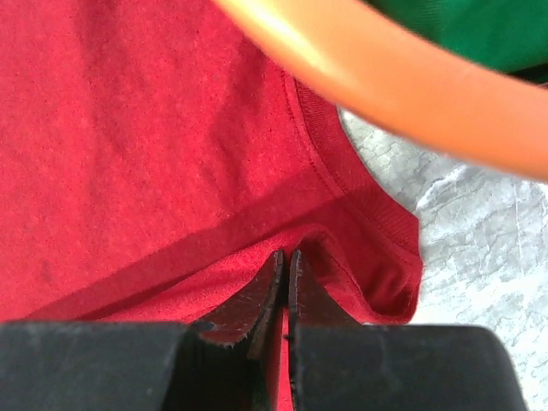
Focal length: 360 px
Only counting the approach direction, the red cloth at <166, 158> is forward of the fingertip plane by 8.2 cm.
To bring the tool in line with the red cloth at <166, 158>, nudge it left.
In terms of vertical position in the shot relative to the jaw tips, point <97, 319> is further down.
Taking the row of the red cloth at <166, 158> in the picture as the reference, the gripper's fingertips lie below it.
